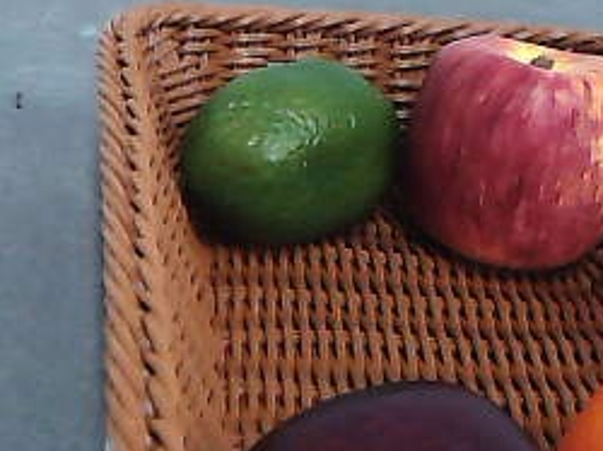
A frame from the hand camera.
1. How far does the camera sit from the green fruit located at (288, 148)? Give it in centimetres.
Around 33.3 cm.
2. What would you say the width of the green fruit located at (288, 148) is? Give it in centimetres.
Around 7.1 cm across.
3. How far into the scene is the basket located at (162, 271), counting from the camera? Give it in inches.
10.1 in from the camera.
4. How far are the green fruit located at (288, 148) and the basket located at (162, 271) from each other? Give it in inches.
About 3.7 in.
